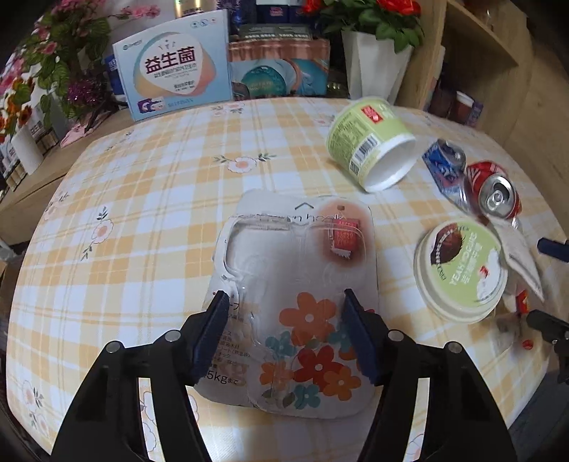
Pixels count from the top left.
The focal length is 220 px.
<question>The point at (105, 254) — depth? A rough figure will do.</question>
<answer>about 151mm</answer>
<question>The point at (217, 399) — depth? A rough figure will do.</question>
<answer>about 95mm</answer>
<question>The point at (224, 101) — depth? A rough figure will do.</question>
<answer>about 424mm</answer>
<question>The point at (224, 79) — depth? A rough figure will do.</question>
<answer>about 382mm</answer>
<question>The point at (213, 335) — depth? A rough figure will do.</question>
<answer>about 88mm</answer>
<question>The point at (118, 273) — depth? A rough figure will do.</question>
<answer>about 142mm</answer>
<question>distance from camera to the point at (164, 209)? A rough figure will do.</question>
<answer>about 183mm</answer>
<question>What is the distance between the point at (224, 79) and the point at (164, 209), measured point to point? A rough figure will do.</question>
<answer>about 380mm</answer>
